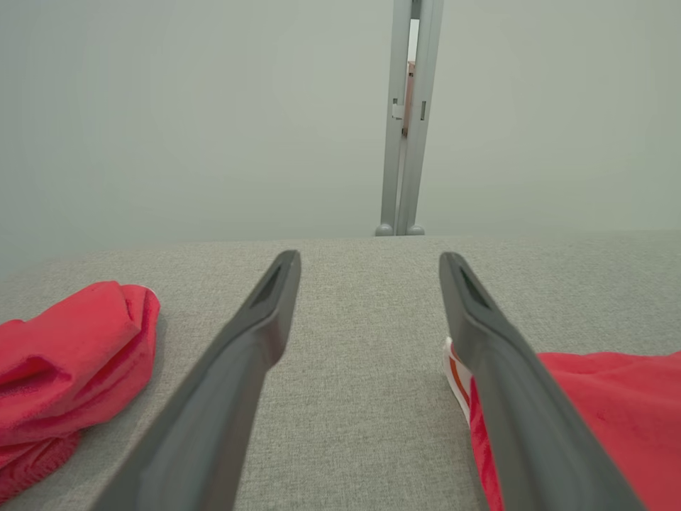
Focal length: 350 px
The picture puts the point at column 20, row 218 at a depth of 69.8 cm.
Between the point at column 527, row 294 and the point at column 301, row 125, the one closer to the camera is the point at column 527, row 294.
The camera depth at the point at column 433, row 105 is 64.8 cm.
Along the camera's viewing axis, the point at column 556, row 362 is 21.9 cm out.
